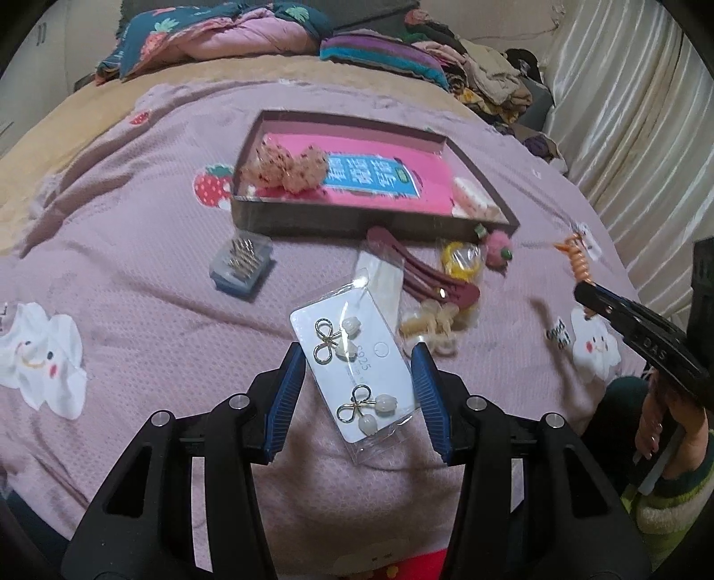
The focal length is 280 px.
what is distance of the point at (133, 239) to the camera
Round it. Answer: 7 inches
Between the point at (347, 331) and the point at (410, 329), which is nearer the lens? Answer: the point at (347, 331)
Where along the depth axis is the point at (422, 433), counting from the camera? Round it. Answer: 6 inches
